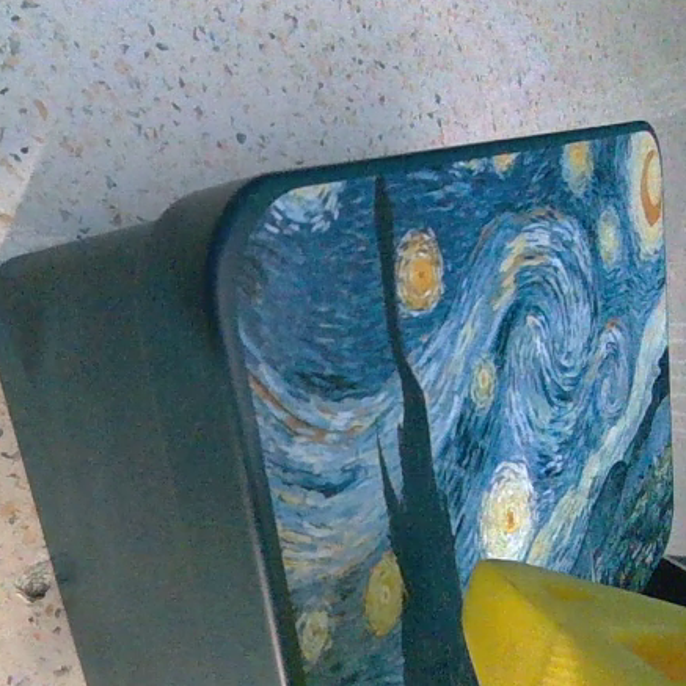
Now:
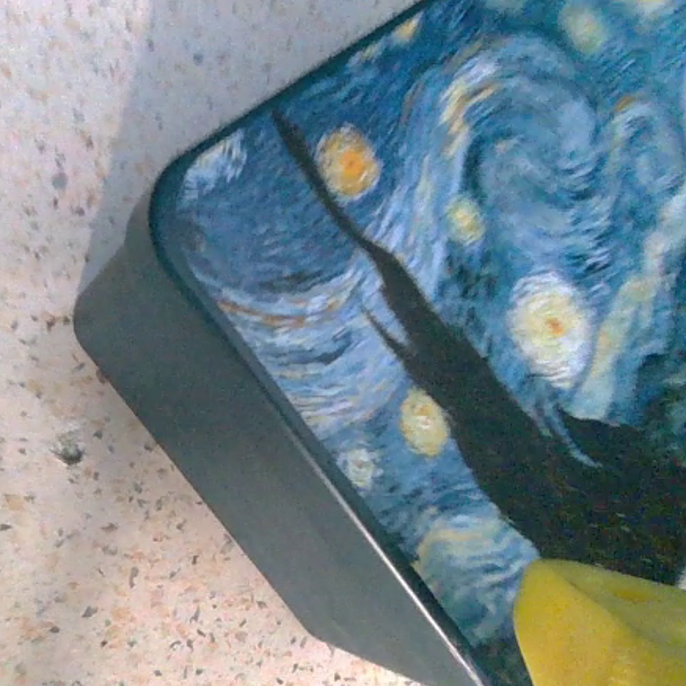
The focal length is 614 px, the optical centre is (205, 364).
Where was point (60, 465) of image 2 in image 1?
[22, 602]
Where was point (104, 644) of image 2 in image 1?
out of view
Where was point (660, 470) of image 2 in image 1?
hidden
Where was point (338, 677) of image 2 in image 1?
out of view
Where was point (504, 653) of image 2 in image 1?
out of view
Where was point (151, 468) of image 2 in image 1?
hidden
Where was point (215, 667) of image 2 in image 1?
out of view
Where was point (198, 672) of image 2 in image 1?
out of view
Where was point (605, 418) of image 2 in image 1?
hidden
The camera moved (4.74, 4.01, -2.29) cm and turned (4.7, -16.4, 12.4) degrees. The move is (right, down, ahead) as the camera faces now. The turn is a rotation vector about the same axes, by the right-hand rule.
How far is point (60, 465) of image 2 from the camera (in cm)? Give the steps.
Same point in image 1: (22, 602)
Lens distortion: small
With the camera's turn undone = (22, 602) rotated by (-4.7, 16.4, -12.4) degrees = (259, 669)
Shift in y = 669 − 465 = 204 px
Pixels from centre = 669 − 364 = 305 px
Depth = (focal length × move down − pixels from centre × move ahead) ÷ shift = (614 × 4.01 − 305 × (-2.29)) ÷ 204 = (2462.14 − (-698.45)) ÷ 204 = 3160.59 ÷ 204 = 15.5 cm
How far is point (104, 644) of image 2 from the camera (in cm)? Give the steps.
Same point in image 1: out of view, so can't triangulate
Depth ≈ 15.1 cm
